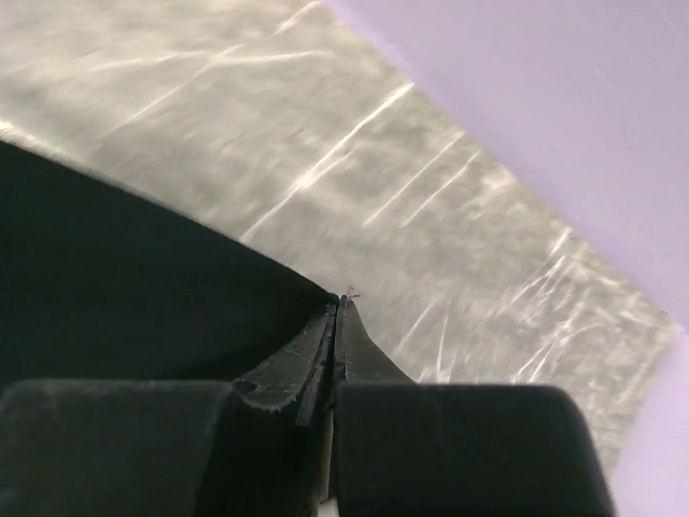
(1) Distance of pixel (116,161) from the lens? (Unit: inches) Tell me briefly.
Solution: Seen from the camera, pixel (116,161) lies at a depth of 7.6 in.
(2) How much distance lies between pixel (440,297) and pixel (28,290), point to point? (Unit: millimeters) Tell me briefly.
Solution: Measured point to point, pixel (440,297) and pixel (28,290) are 216 mm apart.
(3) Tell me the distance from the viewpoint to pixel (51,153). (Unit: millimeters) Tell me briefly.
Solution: The camera is separated from pixel (51,153) by 184 mm.
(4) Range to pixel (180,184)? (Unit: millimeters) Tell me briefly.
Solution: Measured from the camera, pixel (180,184) is 206 mm away.
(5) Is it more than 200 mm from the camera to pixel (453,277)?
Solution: Yep
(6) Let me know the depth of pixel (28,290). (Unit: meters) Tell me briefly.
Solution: Seen from the camera, pixel (28,290) lies at a depth of 0.182 m.
